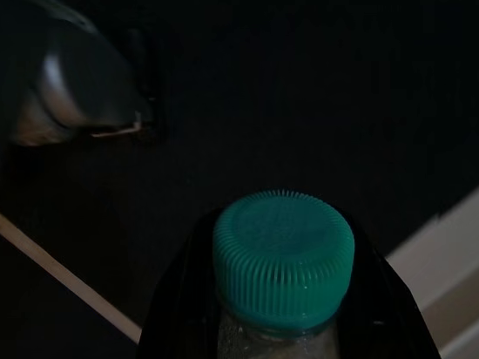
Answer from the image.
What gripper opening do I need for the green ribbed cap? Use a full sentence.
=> The green ribbed cap is roughly 0.028m across.
